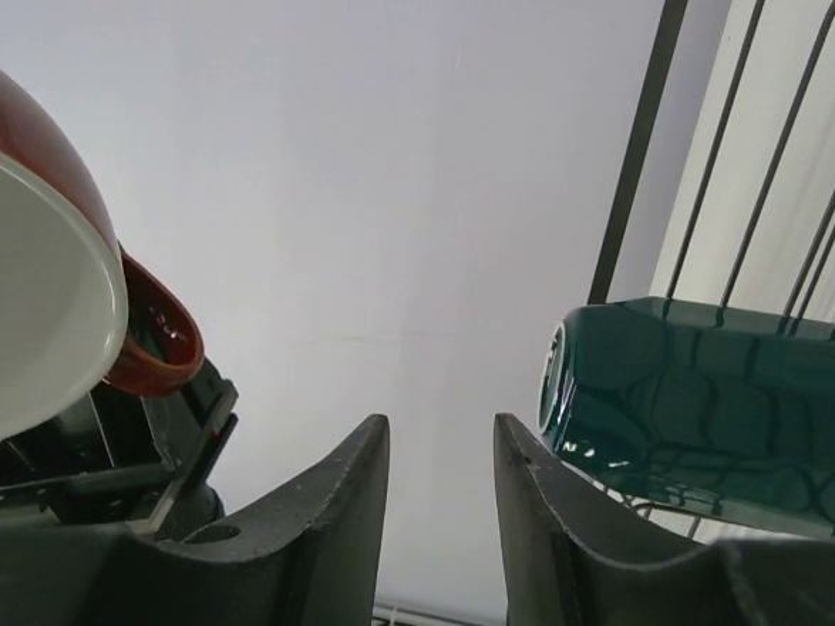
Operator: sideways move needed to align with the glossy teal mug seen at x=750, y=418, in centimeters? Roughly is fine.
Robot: Right 10 centimeters.
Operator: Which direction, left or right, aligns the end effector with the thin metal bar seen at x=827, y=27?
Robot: Right.
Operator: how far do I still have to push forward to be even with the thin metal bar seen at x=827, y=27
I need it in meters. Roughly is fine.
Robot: About 0.26 meters.
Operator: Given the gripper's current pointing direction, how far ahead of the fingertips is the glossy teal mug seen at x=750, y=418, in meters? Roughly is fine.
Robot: About 0.02 meters.
